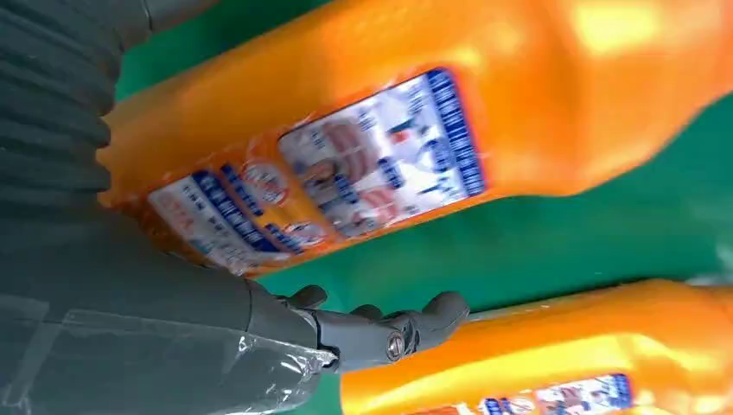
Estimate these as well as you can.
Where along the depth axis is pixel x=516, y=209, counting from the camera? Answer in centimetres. 17.4 centimetres.
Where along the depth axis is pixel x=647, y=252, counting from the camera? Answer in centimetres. 18.5 centimetres.
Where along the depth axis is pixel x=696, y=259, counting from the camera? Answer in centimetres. 18.6 centimetres.
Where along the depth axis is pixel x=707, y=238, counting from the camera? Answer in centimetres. 17.6 centimetres.
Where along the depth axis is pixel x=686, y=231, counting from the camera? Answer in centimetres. 17.5 centimetres.
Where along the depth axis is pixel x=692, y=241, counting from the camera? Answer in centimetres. 17.9 centimetres.
